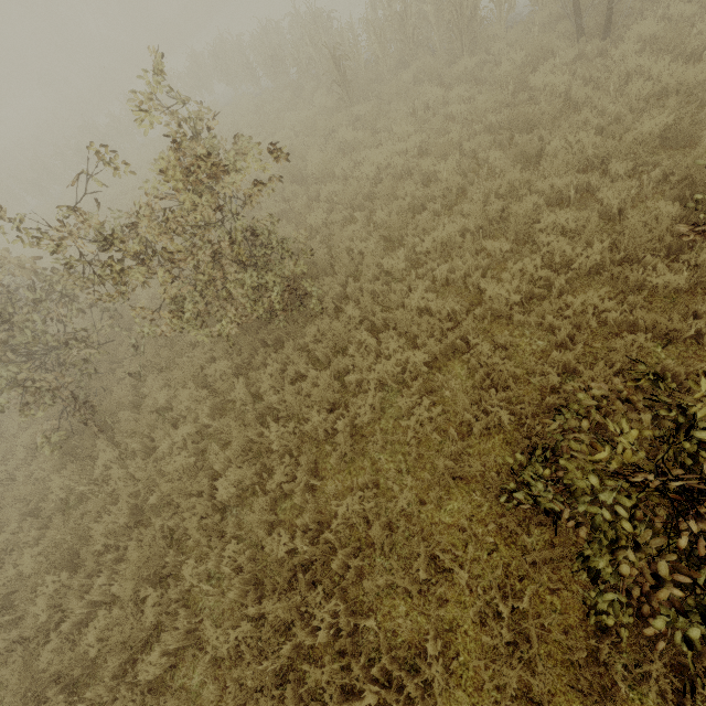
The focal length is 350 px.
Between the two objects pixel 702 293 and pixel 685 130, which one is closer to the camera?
pixel 702 293

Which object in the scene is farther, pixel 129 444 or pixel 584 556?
pixel 129 444

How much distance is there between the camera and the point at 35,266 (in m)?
6.70

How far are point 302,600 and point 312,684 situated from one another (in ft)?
2.84

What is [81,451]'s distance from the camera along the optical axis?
7672 mm

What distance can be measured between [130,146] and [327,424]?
21604mm

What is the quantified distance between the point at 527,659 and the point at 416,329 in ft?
14.1

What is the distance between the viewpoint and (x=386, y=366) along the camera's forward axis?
5652mm

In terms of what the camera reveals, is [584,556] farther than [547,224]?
No

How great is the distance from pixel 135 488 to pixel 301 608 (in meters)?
3.86

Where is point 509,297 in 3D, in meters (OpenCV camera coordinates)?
(2.33, -0.83, 5.27)

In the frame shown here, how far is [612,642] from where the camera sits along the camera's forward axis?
137 inches

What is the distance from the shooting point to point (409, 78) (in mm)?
10336

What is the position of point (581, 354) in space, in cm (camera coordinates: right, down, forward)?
(325, 2, 501)

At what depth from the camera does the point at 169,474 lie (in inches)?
233

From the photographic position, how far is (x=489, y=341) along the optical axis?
18.5ft

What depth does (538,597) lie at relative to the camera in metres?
3.85

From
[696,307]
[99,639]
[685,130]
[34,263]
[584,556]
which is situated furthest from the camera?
[34,263]

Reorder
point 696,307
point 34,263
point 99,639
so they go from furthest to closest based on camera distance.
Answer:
point 34,263
point 99,639
point 696,307

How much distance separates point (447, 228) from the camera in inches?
259

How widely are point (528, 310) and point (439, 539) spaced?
366cm

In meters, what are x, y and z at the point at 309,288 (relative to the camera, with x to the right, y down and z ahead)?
(-0.80, -1.19, 6.50)

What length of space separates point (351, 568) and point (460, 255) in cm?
542
